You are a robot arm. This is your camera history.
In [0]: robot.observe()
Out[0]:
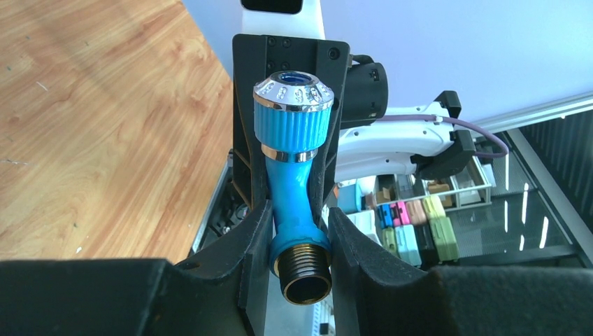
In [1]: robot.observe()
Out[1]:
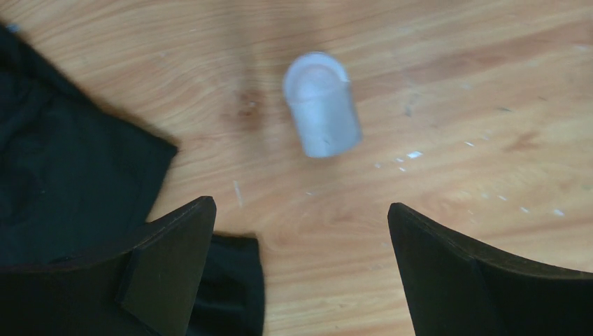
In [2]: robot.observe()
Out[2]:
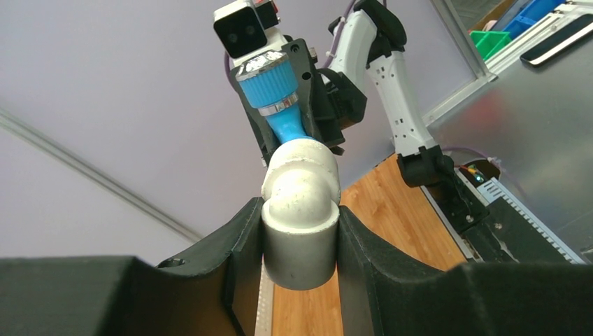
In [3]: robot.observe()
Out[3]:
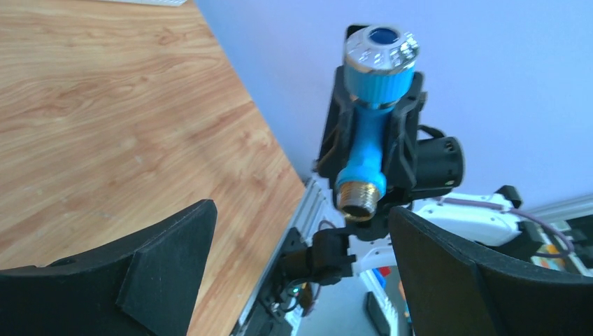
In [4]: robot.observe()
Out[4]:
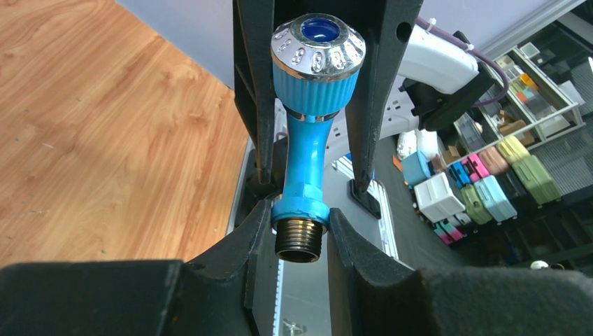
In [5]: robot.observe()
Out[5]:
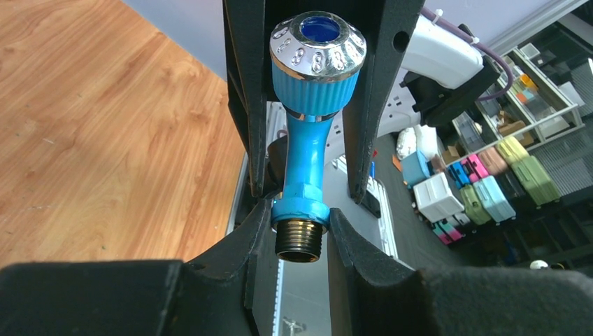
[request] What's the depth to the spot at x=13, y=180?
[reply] 328 mm
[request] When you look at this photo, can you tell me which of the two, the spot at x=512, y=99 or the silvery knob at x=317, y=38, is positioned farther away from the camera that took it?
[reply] the spot at x=512, y=99
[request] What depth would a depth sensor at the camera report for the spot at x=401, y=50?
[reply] 145 mm
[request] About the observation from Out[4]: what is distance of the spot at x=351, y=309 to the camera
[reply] 61 mm
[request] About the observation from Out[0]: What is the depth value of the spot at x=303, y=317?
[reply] 738 mm
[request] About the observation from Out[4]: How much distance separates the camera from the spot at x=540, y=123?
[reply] 3571 mm
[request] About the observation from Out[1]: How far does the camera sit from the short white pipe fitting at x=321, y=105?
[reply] 148 mm
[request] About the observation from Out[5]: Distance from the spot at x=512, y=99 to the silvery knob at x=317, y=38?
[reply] 4692 mm
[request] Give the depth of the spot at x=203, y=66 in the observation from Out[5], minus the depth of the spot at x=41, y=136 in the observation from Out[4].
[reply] 299 mm
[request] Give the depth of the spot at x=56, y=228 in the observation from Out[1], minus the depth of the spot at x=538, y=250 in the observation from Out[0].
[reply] -3457 mm
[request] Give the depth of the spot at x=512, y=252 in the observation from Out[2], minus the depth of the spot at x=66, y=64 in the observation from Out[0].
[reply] 140 mm
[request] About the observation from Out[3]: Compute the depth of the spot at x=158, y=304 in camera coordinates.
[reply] 92 mm
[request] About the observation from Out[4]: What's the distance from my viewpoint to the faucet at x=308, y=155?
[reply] 135 mm
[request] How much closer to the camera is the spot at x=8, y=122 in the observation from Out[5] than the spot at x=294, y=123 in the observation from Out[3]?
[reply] 432 mm
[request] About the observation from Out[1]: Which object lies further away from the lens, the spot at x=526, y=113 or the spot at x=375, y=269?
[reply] the spot at x=375, y=269
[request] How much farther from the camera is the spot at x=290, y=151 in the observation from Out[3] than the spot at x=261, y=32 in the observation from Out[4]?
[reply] 686 mm
